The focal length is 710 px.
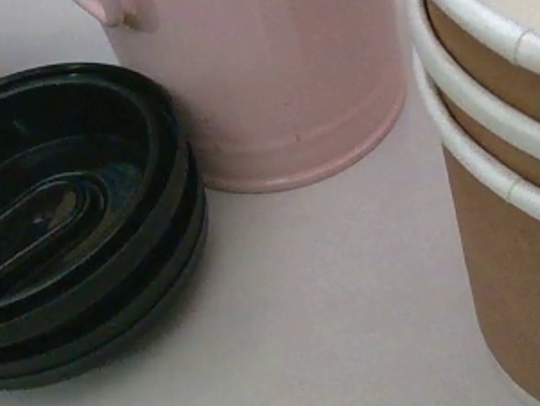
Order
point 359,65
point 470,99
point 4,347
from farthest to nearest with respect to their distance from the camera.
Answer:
point 359,65 → point 4,347 → point 470,99

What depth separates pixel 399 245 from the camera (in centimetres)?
20.0

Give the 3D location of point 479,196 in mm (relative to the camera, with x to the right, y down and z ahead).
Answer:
(32, -1, 105)

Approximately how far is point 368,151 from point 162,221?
7.9 cm

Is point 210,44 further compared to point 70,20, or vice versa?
point 70,20

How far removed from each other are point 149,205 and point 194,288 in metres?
0.042

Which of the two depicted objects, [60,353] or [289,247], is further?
[289,247]

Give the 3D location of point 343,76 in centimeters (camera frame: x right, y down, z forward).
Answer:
(2.1, -3.6, 20.1)

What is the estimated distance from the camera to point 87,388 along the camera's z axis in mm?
193

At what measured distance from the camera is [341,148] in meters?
0.218

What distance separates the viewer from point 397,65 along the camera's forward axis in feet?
0.728

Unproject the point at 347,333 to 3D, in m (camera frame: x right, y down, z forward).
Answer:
(0.021, 0.034, 0.186)

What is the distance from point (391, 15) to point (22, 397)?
14.9cm

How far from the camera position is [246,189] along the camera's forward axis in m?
0.224

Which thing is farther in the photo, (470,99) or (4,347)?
(4,347)

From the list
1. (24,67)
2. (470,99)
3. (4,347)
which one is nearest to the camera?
(470,99)

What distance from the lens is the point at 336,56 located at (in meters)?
0.195

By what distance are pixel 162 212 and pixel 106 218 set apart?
3.1cm

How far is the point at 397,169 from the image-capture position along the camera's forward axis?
218 millimetres

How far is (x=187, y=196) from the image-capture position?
0.617 ft

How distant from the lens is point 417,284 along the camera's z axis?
0.625 ft

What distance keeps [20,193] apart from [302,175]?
0.081m

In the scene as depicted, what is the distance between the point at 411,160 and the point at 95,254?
0.102 m
